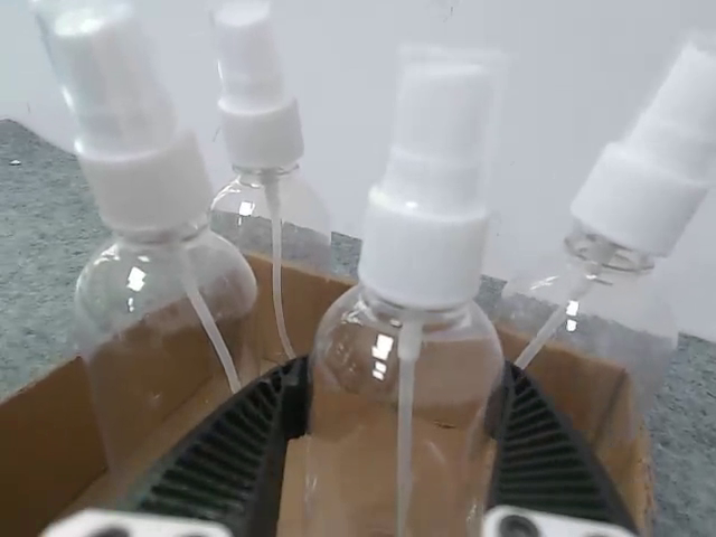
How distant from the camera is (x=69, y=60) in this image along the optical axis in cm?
8.7

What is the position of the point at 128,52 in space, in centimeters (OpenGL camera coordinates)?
(-4.1, 3.8, -8.7)

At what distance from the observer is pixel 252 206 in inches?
6.06

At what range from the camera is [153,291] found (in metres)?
0.112

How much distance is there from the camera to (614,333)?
127mm

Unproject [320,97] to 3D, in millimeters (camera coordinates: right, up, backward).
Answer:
(-33, 119, -349)

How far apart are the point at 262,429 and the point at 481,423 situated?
4.3cm

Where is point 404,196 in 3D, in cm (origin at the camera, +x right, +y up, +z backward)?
(0.6, 1.2, -8.4)

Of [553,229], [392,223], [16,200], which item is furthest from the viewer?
[16,200]

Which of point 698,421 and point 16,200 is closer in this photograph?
point 698,421

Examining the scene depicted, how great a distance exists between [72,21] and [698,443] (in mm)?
263

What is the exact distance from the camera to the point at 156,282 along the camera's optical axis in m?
0.112

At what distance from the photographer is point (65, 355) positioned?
0.229 m

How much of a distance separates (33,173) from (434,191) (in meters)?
0.435

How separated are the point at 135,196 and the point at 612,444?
0.459ft

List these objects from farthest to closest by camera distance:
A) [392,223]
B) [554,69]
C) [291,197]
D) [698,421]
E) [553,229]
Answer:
[553,229]
[554,69]
[698,421]
[291,197]
[392,223]

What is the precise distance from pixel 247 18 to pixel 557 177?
0.224 meters

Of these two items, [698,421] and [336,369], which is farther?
[698,421]

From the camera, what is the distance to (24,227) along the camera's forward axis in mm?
329

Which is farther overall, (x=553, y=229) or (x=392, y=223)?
(x=553, y=229)

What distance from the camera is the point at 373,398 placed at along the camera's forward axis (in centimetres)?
9.4

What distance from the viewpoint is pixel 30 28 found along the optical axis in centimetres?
45.0
